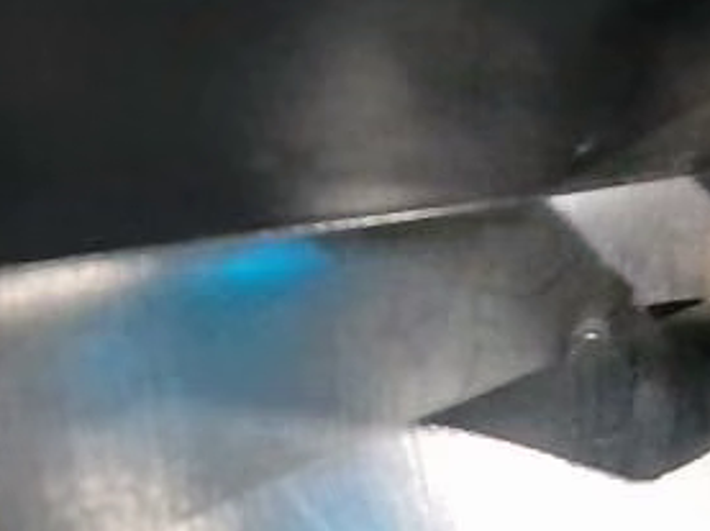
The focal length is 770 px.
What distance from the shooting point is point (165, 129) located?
5.4cm

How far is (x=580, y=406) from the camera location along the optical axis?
8.3 centimetres

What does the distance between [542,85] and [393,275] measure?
0.91 inches

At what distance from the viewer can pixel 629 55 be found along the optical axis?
0.198 feet

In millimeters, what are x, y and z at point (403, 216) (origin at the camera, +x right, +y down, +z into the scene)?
(5, -5, 78)

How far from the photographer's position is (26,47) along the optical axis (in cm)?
4.3

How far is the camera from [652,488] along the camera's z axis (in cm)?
8.3

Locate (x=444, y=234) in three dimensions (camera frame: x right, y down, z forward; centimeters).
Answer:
(1.0, -0.3, 8.2)

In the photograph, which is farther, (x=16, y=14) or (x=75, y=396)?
(x=75, y=396)

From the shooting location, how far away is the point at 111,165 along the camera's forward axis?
0.181 ft

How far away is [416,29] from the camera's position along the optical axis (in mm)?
52

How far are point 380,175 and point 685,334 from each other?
49mm

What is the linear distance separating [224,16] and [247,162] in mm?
15

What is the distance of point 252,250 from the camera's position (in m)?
0.065

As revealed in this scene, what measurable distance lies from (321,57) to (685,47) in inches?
1.19

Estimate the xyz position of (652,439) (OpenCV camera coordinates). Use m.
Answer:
(0.035, 0.020, 0.086)

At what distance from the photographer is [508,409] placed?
7.4 cm
